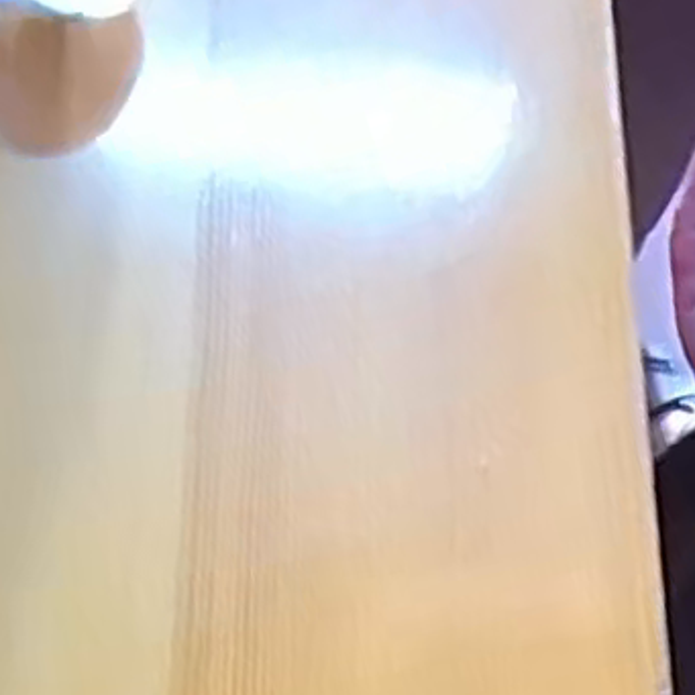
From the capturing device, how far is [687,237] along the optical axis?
343 millimetres

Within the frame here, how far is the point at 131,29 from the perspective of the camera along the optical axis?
214 mm

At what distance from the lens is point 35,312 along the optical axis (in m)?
0.209

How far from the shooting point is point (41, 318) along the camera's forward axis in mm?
209
